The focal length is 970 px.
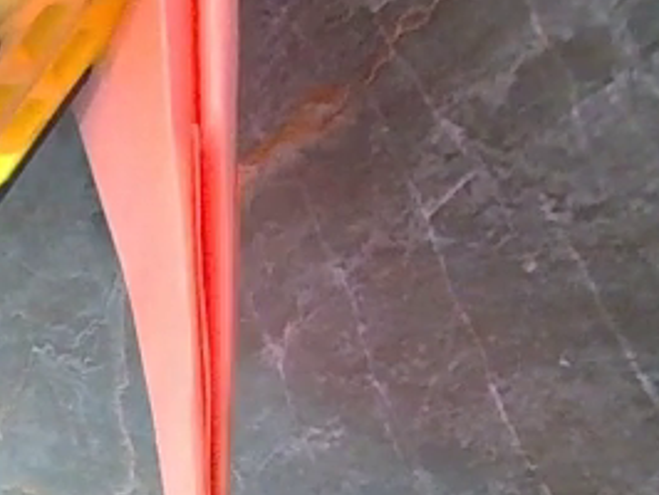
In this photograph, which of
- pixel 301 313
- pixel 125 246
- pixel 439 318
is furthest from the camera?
pixel 125 246

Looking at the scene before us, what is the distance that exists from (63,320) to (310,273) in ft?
0.296

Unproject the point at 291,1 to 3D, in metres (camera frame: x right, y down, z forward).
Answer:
(-0.005, -0.031, 0.122)

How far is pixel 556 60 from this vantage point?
95mm

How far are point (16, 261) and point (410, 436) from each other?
0.126 meters

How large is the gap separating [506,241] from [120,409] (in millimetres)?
109

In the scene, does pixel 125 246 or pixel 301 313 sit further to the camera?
pixel 125 246

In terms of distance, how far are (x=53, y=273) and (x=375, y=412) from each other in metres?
0.099

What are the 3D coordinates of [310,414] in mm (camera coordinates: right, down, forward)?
(-3, 24, 139)

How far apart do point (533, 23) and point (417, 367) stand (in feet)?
0.145

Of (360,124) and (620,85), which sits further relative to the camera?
(360,124)

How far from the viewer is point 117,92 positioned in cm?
15.9

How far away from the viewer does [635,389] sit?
0.096 m

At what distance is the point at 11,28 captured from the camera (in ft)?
0.378

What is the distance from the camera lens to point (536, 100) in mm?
98

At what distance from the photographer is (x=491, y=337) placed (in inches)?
4.30

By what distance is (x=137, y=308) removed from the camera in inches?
6.78

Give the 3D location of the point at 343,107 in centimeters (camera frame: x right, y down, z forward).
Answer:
(0.1, -1.7, 11.9)

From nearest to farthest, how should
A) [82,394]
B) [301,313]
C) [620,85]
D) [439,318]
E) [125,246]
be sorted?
[620,85] < [439,318] < [301,313] < [125,246] < [82,394]

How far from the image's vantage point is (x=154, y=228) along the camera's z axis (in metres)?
0.160

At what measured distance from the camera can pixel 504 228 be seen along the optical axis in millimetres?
104

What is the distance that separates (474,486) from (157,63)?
0.255ft
